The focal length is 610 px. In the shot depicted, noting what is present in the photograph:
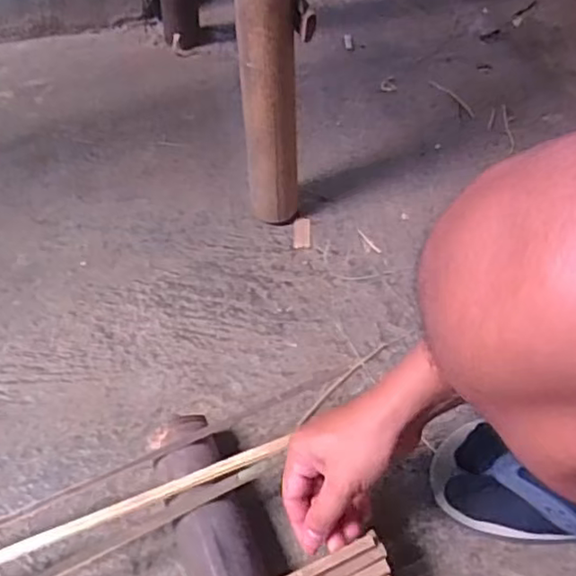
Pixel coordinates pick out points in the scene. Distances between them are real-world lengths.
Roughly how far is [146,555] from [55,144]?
56.0cm

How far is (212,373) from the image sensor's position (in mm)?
672

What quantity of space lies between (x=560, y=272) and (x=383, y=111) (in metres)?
0.770

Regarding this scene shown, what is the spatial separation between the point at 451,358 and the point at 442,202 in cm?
58.5

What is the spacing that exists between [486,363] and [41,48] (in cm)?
97.8

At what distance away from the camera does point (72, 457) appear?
24.74 inches

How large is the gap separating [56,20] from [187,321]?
60.7cm

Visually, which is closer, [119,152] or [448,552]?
[448,552]

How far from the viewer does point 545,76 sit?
990mm

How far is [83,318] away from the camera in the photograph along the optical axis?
71.4cm

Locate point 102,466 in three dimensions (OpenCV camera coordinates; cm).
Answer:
(-18.0, 17.1, 62.1)

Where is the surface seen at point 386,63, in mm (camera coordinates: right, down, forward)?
(165, -378, 992)

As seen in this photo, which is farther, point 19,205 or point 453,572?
point 19,205

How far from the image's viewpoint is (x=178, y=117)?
0.899m

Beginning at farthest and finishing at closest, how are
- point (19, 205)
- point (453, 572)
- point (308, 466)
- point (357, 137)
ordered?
point (357, 137), point (19, 205), point (453, 572), point (308, 466)

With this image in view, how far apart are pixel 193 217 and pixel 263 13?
298mm

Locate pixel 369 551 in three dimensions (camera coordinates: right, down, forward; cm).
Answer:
(6.4, 20.3, 49.6)

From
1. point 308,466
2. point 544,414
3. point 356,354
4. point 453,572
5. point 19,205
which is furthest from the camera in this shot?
point 19,205

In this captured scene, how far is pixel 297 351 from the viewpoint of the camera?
0.687 m

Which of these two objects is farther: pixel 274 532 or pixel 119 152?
pixel 119 152

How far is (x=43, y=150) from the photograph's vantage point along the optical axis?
0.849m

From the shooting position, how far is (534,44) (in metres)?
1.050

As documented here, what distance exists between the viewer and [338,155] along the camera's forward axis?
86.6 centimetres
